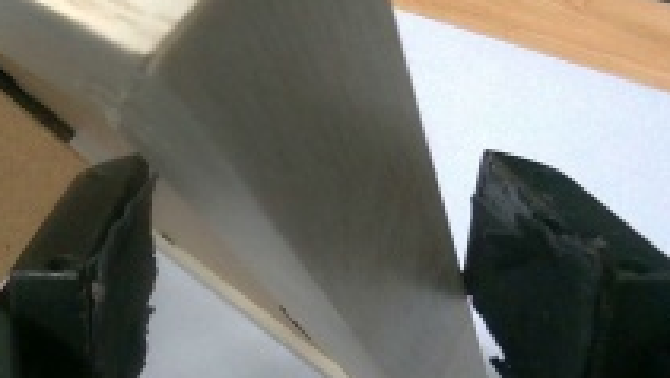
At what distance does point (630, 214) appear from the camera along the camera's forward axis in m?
0.27

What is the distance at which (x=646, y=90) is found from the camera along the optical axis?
32.2cm

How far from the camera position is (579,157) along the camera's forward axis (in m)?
0.29

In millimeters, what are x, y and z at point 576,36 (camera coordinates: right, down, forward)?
(126, -81, 384)

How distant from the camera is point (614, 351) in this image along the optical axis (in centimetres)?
7.4

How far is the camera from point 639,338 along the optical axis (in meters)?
0.07

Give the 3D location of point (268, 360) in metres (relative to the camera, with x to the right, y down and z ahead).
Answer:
(-0.023, 0.058, 0.235)

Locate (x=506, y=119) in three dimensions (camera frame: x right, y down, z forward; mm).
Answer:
(73, -31, 313)

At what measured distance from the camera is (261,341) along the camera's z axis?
0.24 metres

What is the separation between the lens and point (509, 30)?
390mm

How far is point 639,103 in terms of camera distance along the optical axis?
0.32 m

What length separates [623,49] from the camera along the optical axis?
374mm
